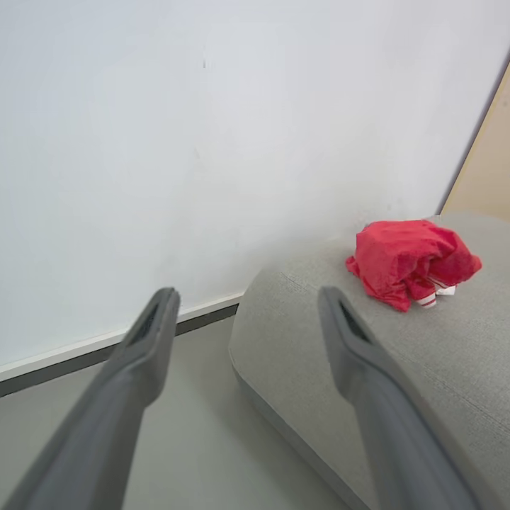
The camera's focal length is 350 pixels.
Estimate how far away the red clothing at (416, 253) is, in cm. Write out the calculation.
True span: about 14.2 cm
Edges: (366, 292), (447, 229)
Span in the image = sqrt((447 - 366)^2 + (292 - 229)^2) = 103 px
Distance from the camera = focal length * true span / span in the image = 350 * 14.2 / 103 = 48.3 cm
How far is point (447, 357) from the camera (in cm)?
44.8
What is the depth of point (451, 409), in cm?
41.0
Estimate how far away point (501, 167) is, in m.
1.248
